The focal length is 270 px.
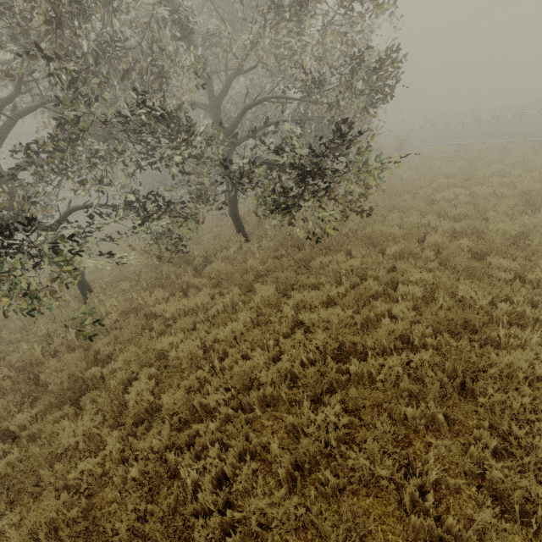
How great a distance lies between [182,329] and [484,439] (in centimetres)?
586

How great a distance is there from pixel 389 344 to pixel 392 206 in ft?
26.1

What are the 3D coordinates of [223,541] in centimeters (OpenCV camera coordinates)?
(-50, 280, 281)

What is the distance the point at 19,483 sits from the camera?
416 centimetres

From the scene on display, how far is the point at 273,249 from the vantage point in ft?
32.5

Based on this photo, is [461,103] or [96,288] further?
[461,103]

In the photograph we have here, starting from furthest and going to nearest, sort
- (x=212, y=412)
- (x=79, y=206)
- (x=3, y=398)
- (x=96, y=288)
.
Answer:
(x=96, y=288) → (x=79, y=206) → (x=3, y=398) → (x=212, y=412)

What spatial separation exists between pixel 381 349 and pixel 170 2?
10.3 meters

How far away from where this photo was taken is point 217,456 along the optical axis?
3.70 metres

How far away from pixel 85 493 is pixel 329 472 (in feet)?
10.9

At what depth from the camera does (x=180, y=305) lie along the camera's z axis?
701cm

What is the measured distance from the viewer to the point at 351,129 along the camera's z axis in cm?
589

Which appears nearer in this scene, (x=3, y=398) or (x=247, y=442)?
(x=247, y=442)

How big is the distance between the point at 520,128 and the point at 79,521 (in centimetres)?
3006

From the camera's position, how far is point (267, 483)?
326 centimetres

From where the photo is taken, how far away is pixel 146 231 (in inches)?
320

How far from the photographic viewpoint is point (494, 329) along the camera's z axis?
15.5 ft

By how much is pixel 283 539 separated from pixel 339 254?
615 centimetres

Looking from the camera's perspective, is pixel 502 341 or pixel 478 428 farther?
pixel 502 341

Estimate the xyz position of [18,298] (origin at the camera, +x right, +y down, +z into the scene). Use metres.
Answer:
(-4.03, 0.44, 4.32)

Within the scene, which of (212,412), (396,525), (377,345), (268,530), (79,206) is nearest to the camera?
(396,525)

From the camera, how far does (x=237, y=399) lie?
435 cm

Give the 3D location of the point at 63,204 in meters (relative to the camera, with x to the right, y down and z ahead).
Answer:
(-19.93, -6.37, 25.98)
